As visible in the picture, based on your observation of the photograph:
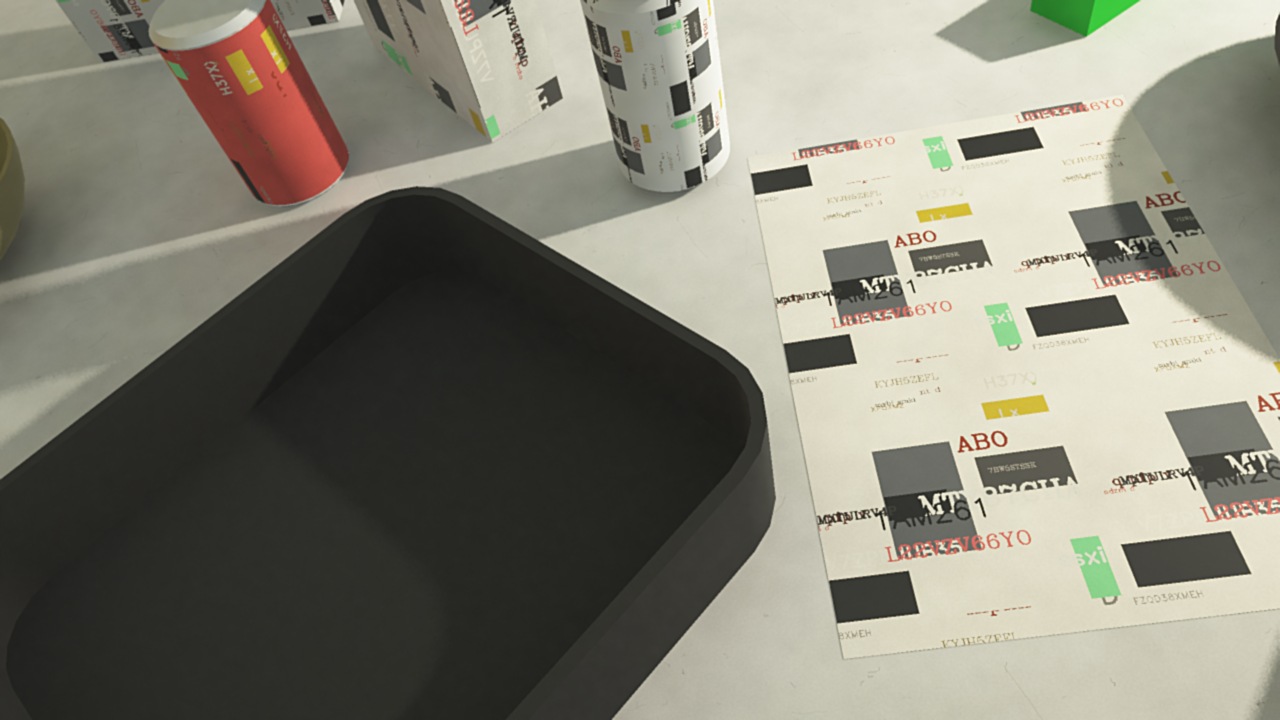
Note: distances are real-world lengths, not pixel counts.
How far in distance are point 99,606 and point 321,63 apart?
16.26 inches

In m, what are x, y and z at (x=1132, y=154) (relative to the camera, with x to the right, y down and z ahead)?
(0.260, -0.109, 0.507)

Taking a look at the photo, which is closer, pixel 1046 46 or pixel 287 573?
pixel 287 573

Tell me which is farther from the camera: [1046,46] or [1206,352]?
[1046,46]

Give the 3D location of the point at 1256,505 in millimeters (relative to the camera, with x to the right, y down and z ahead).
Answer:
(245, 58, 382)

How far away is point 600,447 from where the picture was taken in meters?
0.45

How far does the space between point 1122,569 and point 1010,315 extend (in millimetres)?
132

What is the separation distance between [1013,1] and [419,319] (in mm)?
416

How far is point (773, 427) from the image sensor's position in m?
0.44

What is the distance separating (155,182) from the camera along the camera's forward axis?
2.093 feet

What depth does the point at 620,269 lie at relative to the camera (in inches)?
20.42

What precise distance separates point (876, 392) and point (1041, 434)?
0.07 metres

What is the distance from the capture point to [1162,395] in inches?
16.47

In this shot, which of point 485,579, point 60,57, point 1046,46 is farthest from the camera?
point 60,57

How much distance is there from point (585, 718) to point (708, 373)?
0.481 ft

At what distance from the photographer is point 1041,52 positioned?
1.866 ft

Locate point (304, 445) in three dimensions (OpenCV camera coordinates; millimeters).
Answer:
(-167, 43, 478)

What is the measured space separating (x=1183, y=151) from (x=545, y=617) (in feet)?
1.32

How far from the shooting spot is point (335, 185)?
60.4cm

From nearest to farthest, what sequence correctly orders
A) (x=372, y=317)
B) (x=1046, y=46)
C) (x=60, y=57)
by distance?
(x=372, y=317)
(x=1046, y=46)
(x=60, y=57)

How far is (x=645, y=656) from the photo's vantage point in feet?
1.21

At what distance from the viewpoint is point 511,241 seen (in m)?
0.46
